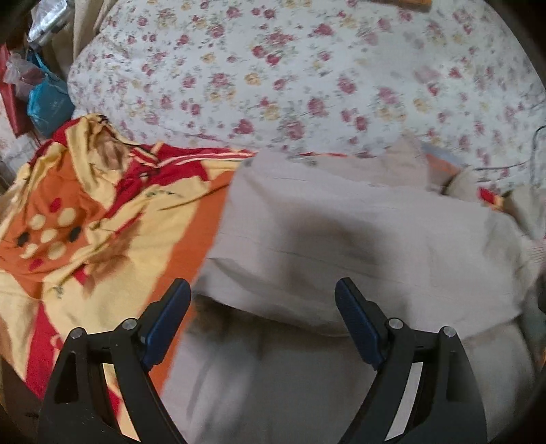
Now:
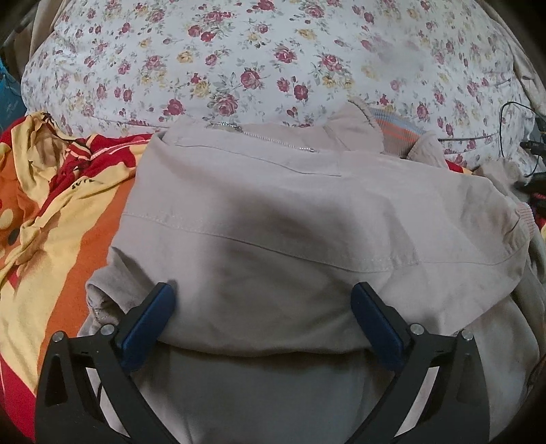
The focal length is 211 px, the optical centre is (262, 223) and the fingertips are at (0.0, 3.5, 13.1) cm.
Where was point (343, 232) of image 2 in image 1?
[385, 256]
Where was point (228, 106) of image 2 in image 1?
[296, 131]
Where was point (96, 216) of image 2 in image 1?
[181, 229]
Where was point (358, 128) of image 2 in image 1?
[409, 163]
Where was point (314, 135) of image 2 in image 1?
[373, 168]
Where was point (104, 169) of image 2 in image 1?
[178, 181]
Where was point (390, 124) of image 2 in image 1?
[435, 158]
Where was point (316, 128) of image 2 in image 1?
[375, 162]
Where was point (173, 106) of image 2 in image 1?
[244, 125]
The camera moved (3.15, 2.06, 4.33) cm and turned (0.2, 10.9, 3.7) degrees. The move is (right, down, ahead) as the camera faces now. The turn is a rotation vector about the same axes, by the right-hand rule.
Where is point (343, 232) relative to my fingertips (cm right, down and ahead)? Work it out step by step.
In image 1: (385, 256)
Lens distortion: too large to triangulate
Estimated depth ≈ 12.4 cm
Right of the camera ≈ 5.0 cm
Down from the camera ≈ 0.6 cm
From the fingertips = (right, down, depth) - fingertips = (5.0, 0.6, 12.4) - (0.0, 3.5, 13.1) = (5.0, -2.9, -0.7) cm
Between the fingers? no
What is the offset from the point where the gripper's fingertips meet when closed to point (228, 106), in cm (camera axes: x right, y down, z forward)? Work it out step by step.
In image 1: (296, 131)
Lens distortion: too large to triangulate
Estimated depth ≈ 24.6 cm
Right of the camera ≈ -4.6 cm
Down from the camera ≈ -15.6 cm
From the fingertips = (right, down, depth) - fingertips = (-4.6, -15.6, 24.6) - (0.0, 3.5, 13.1) = (-4.6, -19.1, 11.5) cm
Between the fingers? no
